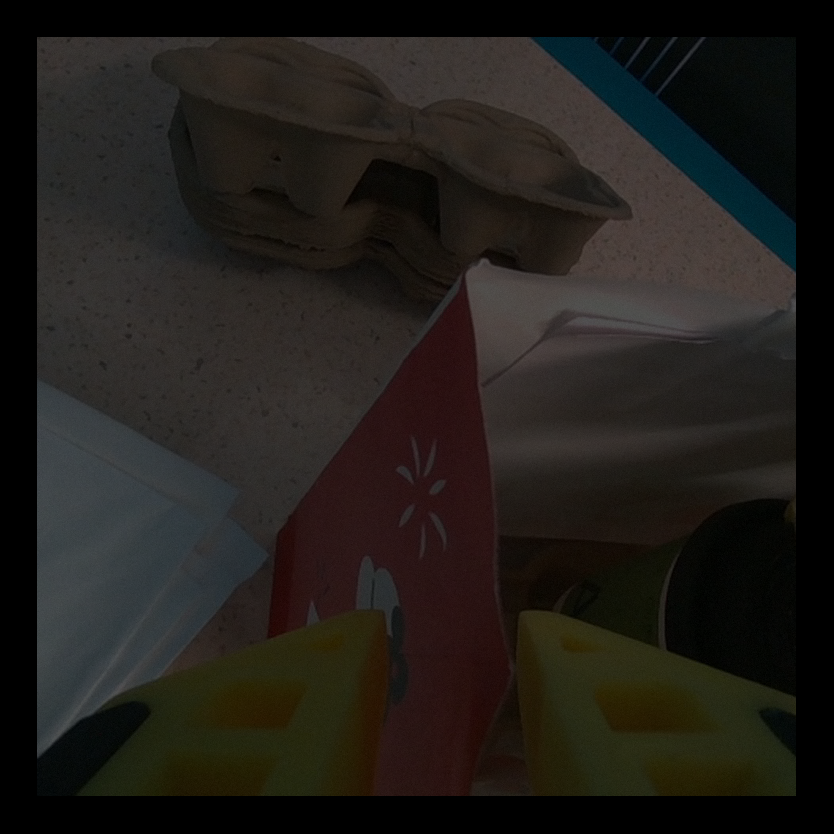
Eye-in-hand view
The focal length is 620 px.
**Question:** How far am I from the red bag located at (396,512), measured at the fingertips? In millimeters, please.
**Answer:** around 32 mm

